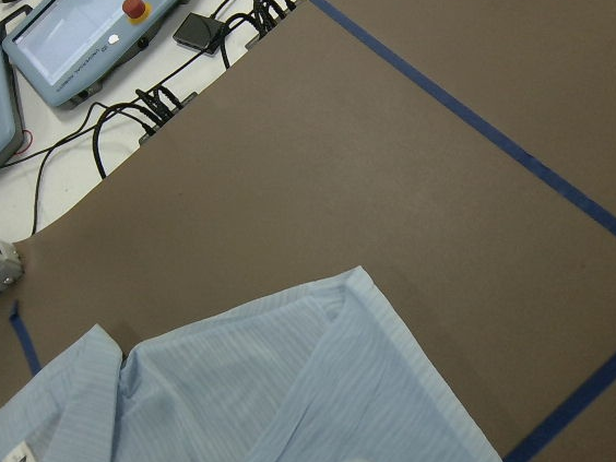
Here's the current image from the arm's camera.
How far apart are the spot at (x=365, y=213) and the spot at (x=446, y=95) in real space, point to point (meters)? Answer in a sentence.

Between the spot at (x=365, y=213) and the spot at (x=446, y=95), the distance is 0.117 meters.

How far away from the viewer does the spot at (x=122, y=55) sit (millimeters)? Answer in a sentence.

The spot at (x=122, y=55) is at a depth of 698 millimeters.

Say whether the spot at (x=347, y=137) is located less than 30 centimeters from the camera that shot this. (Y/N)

N

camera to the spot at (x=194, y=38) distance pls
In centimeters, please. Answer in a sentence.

Along the camera's viewing axis, the spot at (x=194, y=38) is 67.1 centimeters out.

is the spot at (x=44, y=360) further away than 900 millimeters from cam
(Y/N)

N

